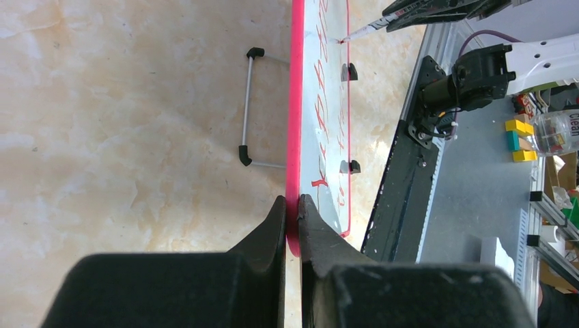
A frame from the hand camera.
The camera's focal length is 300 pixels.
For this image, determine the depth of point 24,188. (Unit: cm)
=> 25.0 centimeters
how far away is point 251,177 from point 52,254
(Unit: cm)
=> 20.3 centimeters
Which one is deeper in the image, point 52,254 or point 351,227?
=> point 351,227
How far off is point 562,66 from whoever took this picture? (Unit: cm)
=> 41.5 centimeters
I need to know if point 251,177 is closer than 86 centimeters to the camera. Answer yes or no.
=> yes
